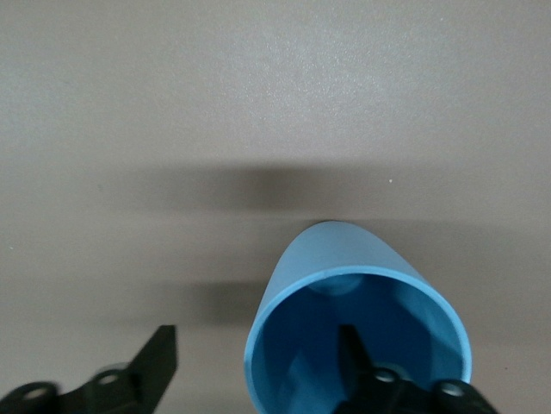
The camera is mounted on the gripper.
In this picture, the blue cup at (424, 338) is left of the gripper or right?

right

